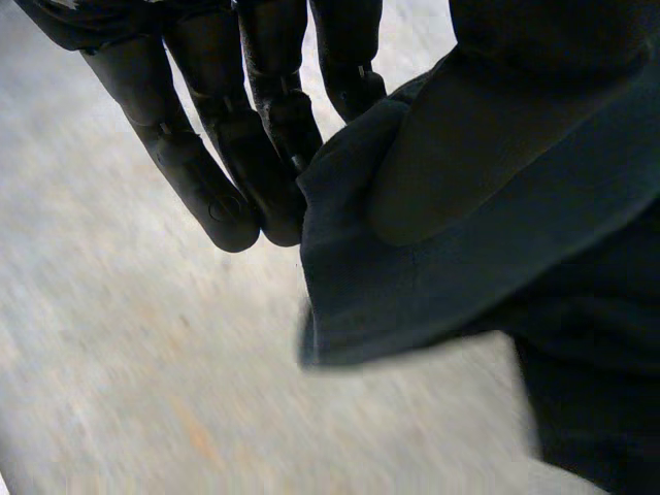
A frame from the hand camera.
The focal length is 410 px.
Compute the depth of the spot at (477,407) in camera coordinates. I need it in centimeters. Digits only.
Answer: 51.1
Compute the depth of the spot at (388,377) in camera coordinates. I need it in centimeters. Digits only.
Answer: 54.1
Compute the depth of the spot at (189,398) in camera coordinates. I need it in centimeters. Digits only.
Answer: 57.2
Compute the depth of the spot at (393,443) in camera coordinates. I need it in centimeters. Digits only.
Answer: 51.9
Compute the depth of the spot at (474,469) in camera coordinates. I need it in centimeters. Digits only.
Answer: 49.1
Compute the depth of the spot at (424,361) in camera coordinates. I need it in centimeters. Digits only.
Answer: 53.9
